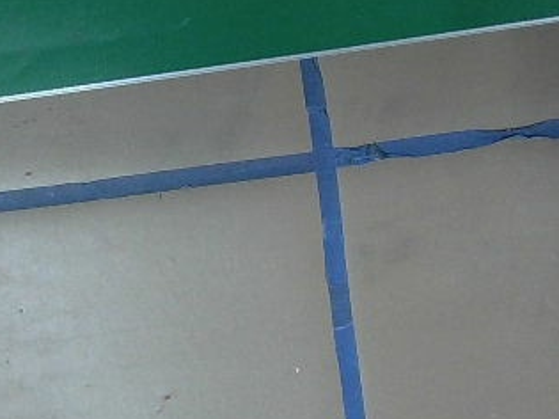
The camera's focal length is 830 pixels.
Operator: Estimate the true distance between the point at x=73, y=254 and the point at x=398, y=36.
Robot: 7.7 in
Operator: I want to know how far the point at x=320, y=178 is from the point at x=208, y=178.
Robot: 2.2 in
Operator: Distance to the point at x=215, y=290 exceeds distance to the point at x=103, y=29 by how much?
Robot: 3.4 in
